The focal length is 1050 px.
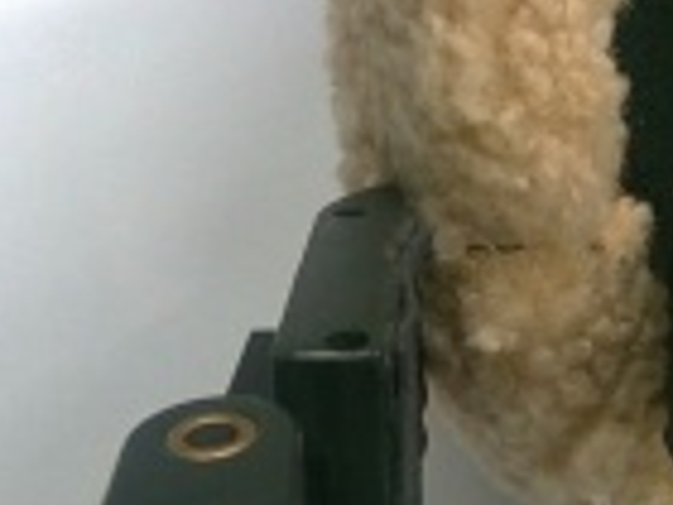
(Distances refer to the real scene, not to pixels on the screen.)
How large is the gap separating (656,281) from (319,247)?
0.04 m

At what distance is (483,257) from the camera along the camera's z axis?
104 millimetres

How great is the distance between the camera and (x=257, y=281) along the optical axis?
0.549 ft

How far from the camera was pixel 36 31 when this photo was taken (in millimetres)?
184

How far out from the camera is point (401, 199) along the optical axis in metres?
0.11

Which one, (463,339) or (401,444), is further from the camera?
(463,339)

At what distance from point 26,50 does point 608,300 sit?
0.380 feet

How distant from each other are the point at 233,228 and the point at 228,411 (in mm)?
94

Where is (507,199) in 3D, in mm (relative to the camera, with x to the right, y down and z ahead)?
(17, -5, 100)

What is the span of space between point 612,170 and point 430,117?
0.065 feet

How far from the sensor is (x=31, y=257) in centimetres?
16.3

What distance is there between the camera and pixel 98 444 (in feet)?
0.49

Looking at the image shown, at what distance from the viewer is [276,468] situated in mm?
72

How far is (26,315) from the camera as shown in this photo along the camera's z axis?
158 mm

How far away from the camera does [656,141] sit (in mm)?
111

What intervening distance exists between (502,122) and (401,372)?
2.7cm

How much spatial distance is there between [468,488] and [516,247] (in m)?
0.06

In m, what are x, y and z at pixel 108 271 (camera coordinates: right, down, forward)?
(-0.034, 0.003, 0.164)

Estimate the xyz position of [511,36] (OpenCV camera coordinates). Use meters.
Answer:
(0.016, -0.020, 0.096)
